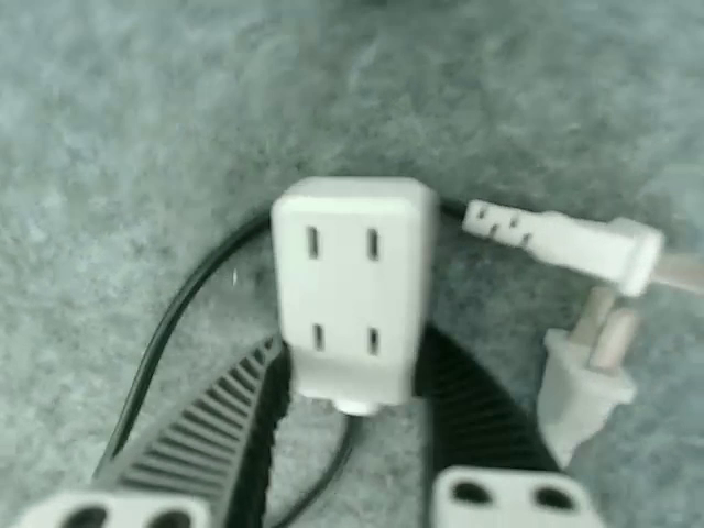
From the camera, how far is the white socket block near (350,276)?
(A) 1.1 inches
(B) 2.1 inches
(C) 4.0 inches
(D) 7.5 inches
C
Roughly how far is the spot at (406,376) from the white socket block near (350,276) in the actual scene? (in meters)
0.026 meters
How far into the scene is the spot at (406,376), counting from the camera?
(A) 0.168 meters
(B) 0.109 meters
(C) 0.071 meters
B
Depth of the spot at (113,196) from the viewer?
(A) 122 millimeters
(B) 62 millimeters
A
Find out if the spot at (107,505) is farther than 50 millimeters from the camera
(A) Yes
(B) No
A
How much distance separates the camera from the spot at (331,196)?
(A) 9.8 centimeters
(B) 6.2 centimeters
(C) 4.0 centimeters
A
